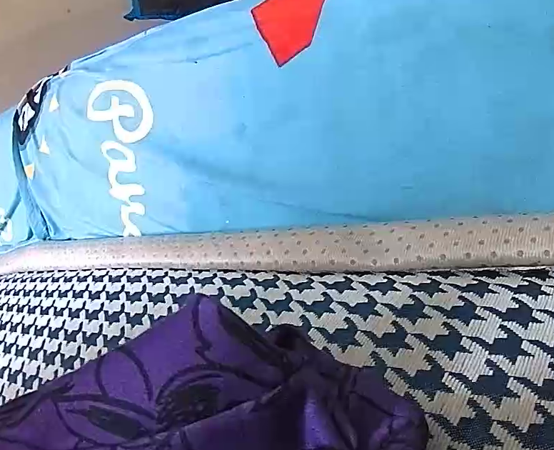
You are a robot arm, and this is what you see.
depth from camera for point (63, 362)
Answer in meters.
0.312
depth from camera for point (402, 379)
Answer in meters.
0.195
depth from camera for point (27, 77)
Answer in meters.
1.529
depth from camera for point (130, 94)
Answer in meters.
0.415
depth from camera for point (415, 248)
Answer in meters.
0.269
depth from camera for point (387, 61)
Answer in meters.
0.290
